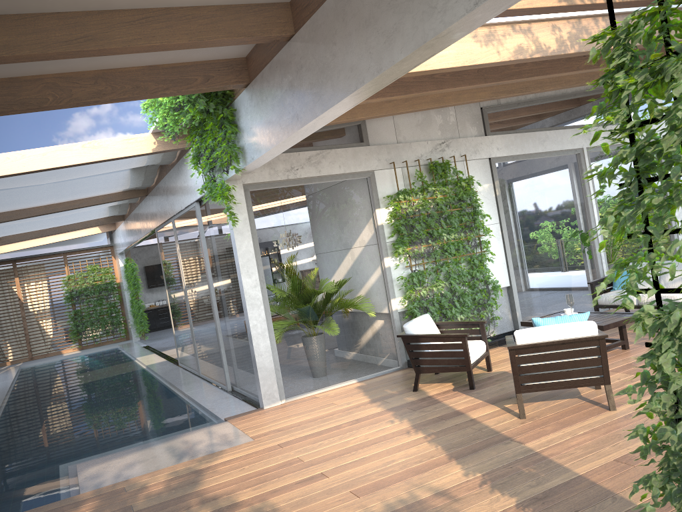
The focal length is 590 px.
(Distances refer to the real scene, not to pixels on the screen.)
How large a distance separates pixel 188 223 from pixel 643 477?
24.9 ft

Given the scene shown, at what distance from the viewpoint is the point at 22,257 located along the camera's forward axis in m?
17.8

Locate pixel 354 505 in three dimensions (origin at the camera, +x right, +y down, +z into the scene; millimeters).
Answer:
(91, 1658, 3937)

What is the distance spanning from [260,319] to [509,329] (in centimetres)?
390

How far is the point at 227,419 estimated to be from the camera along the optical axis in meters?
6.77

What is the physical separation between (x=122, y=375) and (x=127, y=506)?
26.4ft

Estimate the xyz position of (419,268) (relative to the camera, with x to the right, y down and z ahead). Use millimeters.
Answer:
(1066, 168, 8045)

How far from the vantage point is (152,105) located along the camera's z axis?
6.82 metres

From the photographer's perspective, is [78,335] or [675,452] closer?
[675,452]

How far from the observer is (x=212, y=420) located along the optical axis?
23.6 feet

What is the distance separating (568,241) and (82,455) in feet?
24.4

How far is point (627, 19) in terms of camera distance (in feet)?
7.01

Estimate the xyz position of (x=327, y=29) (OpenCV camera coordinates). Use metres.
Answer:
(-0.10, -1.58, 4.12)

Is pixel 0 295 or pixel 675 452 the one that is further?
pixel 0 295

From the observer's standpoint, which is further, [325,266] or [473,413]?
[325,266]

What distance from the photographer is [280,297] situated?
716 centimetres

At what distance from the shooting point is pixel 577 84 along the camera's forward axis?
8.85 meters

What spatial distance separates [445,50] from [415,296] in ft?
10.9

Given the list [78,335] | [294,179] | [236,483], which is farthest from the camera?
[78,335]

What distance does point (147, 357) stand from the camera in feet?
45.2

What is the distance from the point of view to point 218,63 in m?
5.58

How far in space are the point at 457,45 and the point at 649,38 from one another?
3.74 m

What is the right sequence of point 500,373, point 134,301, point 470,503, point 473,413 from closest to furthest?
1. point 470,503
2. point 473,413
3. point 500,373
4. point 134,301
